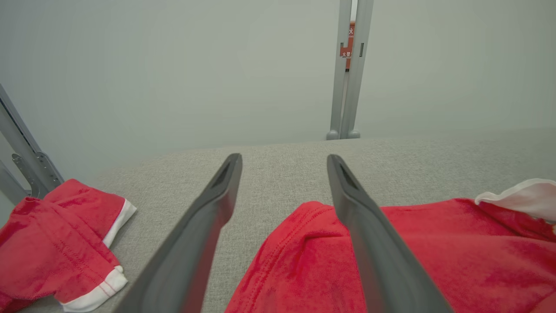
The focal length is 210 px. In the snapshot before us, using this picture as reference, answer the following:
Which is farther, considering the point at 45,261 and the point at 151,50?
the point at 151,50

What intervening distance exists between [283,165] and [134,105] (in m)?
0.553

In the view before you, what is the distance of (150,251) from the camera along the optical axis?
0.204 meters

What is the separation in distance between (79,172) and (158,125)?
377 mm

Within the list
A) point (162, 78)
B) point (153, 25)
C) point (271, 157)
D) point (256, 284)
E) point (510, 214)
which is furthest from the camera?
point (162, 78)

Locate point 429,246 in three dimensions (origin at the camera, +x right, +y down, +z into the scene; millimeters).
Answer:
(123, 78, 165)

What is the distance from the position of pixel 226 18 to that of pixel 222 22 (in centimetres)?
1.5

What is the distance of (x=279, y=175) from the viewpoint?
0.956 ft

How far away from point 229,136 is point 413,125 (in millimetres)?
599

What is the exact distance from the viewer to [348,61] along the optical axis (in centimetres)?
58.7

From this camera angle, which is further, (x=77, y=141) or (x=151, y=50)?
(x=77, y=141)

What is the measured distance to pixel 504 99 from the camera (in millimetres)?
643

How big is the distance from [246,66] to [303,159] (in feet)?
1.225

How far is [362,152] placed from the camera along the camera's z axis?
0.340m

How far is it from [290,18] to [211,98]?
0.995ft

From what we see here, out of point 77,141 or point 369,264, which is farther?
point 77,141

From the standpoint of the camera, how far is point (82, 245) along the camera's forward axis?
0.186m

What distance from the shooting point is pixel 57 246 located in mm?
175

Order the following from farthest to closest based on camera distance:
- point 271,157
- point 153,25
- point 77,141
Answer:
point 77,141, point 153,25, point 271,157

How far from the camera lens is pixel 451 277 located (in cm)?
14.9

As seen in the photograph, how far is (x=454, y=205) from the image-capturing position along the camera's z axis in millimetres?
220

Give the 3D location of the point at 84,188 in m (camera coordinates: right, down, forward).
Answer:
(-0.208, 0.043, 0.223)

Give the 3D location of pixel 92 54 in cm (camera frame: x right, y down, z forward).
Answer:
(-49.1, -25.5, 54.7)
